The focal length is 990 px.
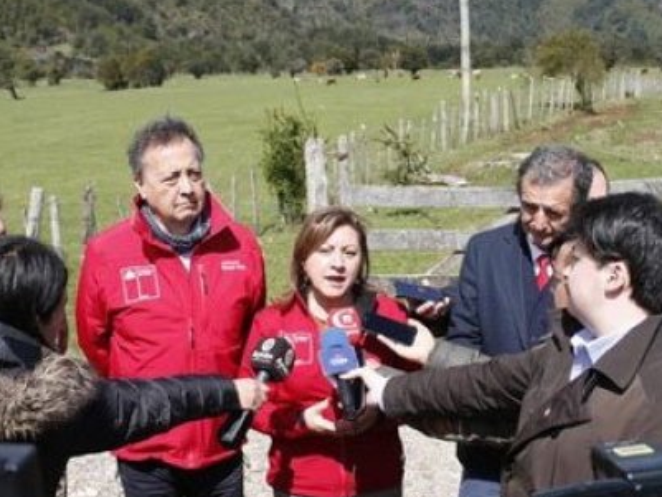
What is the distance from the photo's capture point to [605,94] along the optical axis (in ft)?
133

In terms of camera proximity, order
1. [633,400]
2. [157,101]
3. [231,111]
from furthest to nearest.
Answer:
[157,101], [231,111], [633,400]

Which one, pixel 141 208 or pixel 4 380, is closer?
pixel 4 380

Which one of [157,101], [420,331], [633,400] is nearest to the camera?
[633,400]

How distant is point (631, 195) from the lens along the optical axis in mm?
2135

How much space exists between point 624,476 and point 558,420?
687mm

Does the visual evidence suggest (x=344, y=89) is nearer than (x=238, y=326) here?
No

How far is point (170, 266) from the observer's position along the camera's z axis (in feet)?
11.2

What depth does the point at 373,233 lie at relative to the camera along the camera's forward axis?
845 centimetres

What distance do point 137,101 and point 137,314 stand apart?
2210 inches

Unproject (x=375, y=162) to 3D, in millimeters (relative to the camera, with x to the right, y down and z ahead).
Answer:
(845, -1633, 18789)

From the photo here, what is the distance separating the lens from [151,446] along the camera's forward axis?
341 centimetres

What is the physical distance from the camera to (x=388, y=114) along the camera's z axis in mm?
38967

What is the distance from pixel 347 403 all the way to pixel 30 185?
22.3m

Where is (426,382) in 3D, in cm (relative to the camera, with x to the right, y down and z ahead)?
(25, 35, 259)

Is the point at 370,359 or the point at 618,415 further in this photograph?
the point at 370,359

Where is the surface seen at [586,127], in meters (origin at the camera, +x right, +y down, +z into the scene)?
(6.97, -3.29, 27.14)

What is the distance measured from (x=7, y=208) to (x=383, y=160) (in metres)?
7.59

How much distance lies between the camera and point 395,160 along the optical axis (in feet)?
60.6

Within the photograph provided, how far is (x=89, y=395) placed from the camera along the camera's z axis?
2.25 metres

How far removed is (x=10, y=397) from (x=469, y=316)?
5.53 ft

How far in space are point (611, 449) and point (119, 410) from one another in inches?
55.0

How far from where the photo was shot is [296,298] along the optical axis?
11.2 feet
